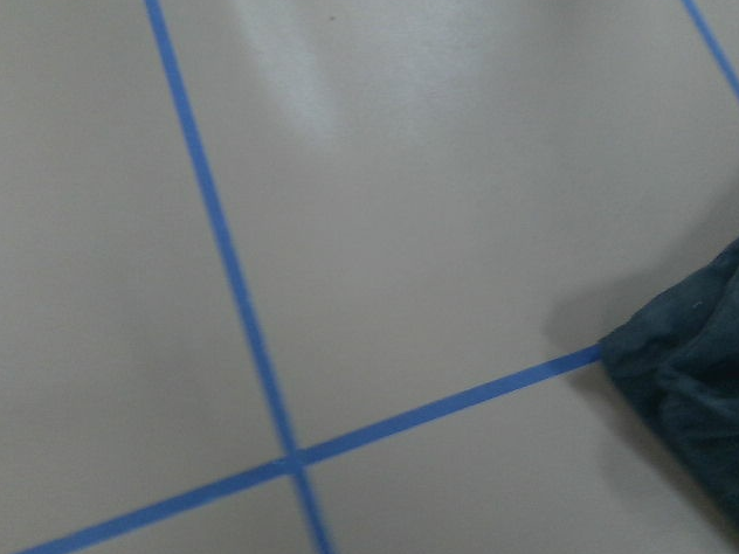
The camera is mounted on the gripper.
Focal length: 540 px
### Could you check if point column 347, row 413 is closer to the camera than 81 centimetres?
Yep

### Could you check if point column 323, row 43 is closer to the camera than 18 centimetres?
Nope

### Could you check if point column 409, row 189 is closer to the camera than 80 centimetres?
Yep

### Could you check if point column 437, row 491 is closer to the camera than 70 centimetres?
Yep

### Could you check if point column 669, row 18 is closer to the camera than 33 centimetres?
Nope

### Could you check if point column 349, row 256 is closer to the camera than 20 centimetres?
Nope

